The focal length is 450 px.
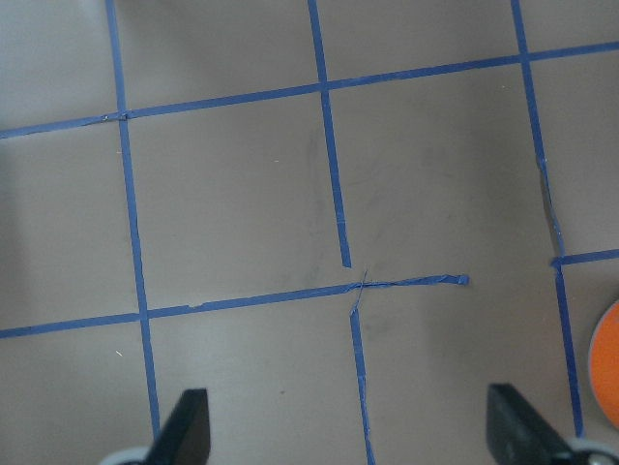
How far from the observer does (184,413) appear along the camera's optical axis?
5.03 inches

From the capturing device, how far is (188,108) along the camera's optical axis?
53.2 cm

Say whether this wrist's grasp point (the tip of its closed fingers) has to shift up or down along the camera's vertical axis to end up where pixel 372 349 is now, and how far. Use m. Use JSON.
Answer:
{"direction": "down", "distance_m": 0.074}

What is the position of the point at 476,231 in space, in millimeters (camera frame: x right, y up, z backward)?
(190, 4, -514)

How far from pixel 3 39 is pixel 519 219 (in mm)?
653

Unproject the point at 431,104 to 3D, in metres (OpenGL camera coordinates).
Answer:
(0.140, 0.151, -0.520)

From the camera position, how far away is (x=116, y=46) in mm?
537

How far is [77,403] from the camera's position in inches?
20.76

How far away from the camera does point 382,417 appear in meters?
0.513

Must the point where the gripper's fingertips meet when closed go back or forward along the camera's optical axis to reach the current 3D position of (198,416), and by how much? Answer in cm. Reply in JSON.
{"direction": "back", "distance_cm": 2.8}

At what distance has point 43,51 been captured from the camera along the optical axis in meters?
0.541

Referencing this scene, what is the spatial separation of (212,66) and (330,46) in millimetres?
141

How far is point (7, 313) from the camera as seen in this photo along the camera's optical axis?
0.534 meters

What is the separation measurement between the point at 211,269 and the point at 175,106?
0.651 feet

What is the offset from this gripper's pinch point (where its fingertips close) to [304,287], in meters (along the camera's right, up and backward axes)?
(-0.020, -0.004, -0.360)

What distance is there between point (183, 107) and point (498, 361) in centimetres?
46.9

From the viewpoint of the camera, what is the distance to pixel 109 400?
52.6 cm

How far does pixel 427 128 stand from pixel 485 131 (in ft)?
0.214

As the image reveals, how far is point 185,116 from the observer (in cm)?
53.1

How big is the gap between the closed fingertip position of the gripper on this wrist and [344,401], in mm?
380

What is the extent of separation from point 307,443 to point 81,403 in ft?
0.882

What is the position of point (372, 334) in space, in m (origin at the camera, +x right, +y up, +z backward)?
(0.071, -0.115, -0.516)
